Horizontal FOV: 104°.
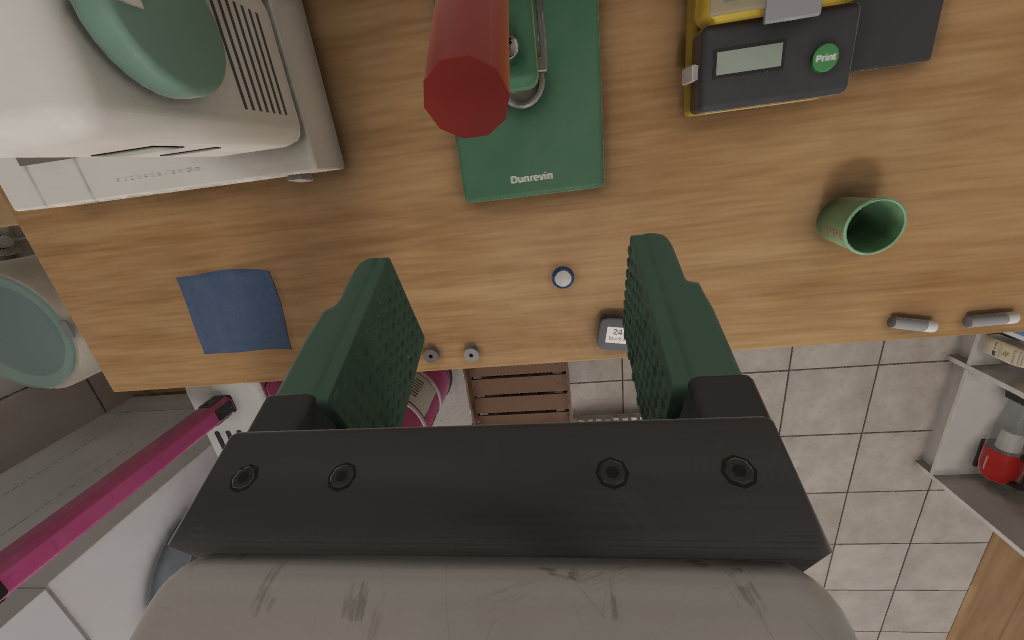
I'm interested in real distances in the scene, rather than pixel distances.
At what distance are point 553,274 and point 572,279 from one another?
0.03m

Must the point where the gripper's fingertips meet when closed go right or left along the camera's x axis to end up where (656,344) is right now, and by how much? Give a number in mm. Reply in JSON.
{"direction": "right", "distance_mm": 31}

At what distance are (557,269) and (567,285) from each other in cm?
2.4

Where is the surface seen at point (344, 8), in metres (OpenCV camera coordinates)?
(-0.175, -0.325, 0.418)

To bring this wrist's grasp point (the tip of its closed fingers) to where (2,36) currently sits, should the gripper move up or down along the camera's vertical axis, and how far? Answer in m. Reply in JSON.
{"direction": "up", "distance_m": 0.131}

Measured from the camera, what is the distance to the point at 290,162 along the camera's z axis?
16.50 inches

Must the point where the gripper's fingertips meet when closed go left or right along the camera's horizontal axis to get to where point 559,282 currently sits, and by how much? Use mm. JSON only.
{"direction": "right", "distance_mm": 59}

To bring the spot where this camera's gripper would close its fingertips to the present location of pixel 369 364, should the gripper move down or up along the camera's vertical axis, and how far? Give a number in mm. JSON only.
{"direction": "down", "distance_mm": 20}

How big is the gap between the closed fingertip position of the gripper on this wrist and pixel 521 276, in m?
0.38

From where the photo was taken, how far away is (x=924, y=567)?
70.82 inches

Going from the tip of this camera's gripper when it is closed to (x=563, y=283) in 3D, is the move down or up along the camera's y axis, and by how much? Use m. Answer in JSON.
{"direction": "up", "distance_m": 0.037}

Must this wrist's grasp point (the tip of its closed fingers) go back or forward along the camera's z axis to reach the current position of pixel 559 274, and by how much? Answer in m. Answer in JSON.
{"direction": "forward", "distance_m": 0.369}

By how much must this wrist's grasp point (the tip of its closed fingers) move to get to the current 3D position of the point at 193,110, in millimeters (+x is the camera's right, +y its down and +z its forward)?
(-221, -136, 147)

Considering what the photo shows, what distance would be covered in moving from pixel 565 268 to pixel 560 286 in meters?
0.02

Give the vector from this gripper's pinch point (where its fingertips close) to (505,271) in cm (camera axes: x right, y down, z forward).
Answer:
(-0.9, -5.3, 38.0)

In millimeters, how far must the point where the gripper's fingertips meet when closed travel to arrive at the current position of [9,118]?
298

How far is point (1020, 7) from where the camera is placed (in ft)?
1.22

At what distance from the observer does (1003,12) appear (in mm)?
375

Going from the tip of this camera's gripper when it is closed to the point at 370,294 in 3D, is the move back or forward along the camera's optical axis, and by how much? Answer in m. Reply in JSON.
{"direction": "back", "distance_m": 0.021}

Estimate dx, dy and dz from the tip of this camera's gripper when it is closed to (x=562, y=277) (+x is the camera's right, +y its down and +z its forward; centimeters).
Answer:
(6.2, -4.4, 37.0)
